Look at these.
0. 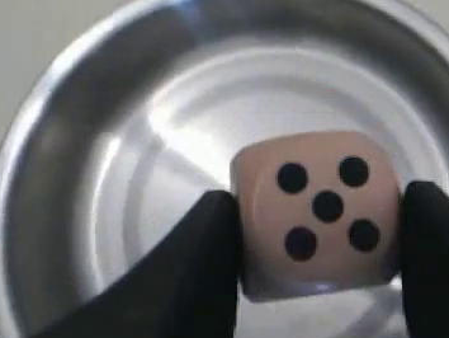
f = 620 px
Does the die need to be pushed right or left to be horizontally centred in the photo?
left
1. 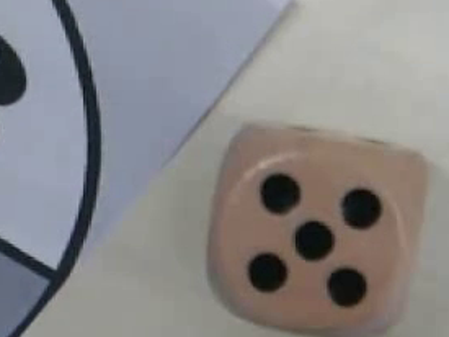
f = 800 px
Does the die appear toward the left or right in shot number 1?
right
